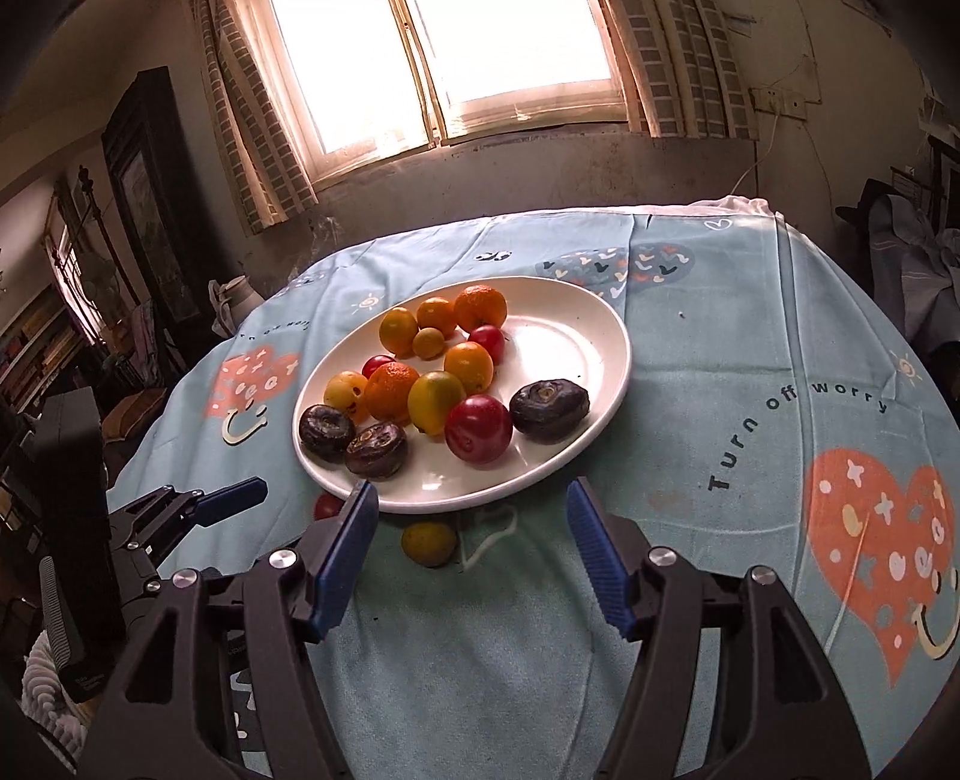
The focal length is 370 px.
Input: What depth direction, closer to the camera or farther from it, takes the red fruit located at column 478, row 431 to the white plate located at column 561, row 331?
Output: farther
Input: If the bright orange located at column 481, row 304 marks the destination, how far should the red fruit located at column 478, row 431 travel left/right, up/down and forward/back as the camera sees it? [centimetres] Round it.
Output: 0 right; 9 up; 10 forward
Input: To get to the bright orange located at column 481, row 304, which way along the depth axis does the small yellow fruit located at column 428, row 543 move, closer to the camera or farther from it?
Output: farther
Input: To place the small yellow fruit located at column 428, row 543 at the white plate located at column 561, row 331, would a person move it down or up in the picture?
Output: up
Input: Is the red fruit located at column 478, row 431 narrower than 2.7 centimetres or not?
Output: no
